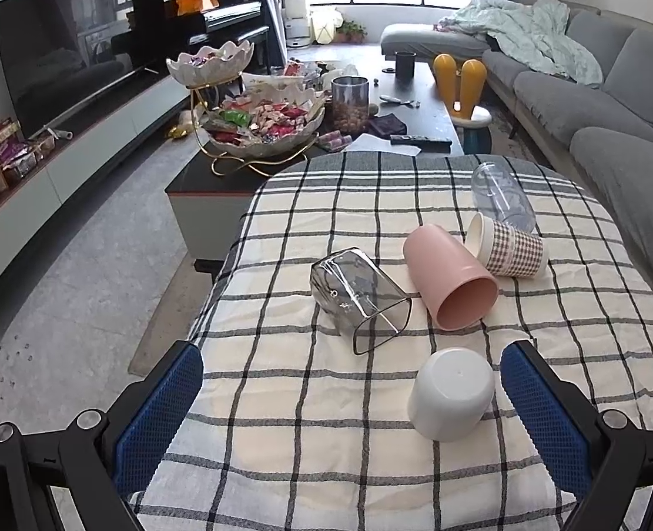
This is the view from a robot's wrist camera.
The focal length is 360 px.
whats closer to the camera the spot at (x=212, y=189) or the checked cloth at (x=297, y=407)
In the comparison between the spot at (x=212, y=189) and the checked cloth at (x=297, y=407), the closer to the camera is the checked cloth at (x=297, y=407).
